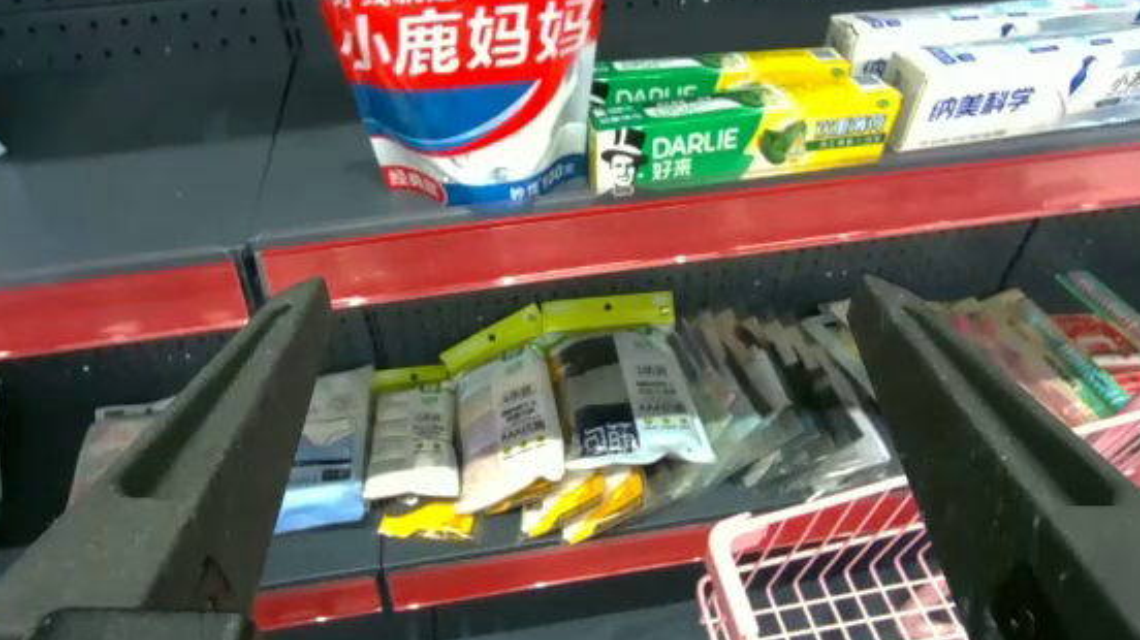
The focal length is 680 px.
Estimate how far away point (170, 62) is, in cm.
60.2
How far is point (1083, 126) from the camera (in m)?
0.455
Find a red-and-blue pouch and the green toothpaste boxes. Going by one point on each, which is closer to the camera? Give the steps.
Red-and-blue pouch: pixel (465, 67), depth ≈ 35.3 cm
Green toothpaste boxes: pixel (744, 129), depth ≈ 39.8 cm
Compare the depths: 35.3 < 39.8
Closer: red-and-blue pouch
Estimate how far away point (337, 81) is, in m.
0.572
